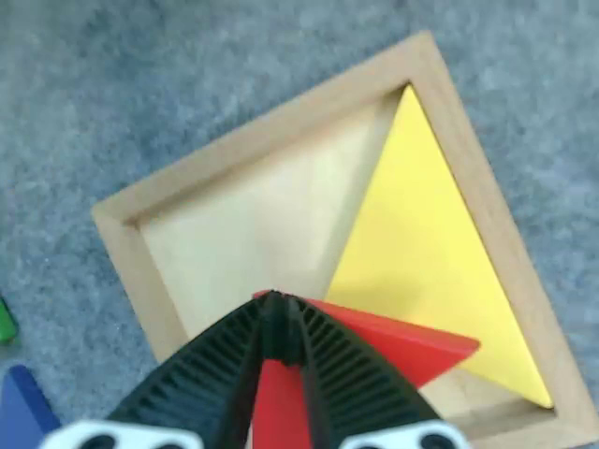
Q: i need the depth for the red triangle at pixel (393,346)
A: 10 cm.
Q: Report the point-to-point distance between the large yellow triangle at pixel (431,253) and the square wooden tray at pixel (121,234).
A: 10 cm.
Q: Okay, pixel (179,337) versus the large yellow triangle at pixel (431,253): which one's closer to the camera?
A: The large yellow triangle at pixel (431,253).
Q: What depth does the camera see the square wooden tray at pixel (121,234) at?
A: 14 cm.
